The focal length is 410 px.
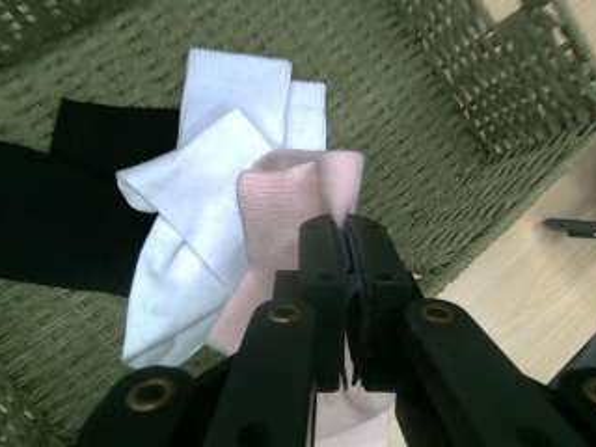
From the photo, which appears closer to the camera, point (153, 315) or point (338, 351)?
point (338, 351)

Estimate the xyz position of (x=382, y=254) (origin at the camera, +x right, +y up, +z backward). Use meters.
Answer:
(0.019, -0.007, -0.091)

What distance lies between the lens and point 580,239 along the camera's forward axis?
0.370 meters

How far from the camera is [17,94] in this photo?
252mm

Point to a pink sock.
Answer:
[293, 200]

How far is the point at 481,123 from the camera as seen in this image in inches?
12.63

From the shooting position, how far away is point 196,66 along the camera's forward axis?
0.269 m

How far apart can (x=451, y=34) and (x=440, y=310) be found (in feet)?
0.933

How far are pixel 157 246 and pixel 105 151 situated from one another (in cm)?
7.0

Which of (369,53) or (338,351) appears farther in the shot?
(369,53)

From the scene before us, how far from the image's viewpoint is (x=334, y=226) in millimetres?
115

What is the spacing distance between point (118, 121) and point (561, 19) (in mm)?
273

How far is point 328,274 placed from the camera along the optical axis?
0.269 ft

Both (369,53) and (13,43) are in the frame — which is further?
(369,53)

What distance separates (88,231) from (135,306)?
55 mm

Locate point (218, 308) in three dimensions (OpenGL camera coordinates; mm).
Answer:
(-51, -54, -259)

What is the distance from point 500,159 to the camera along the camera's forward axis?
0.313 meters

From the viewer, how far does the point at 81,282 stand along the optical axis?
253 millimetres
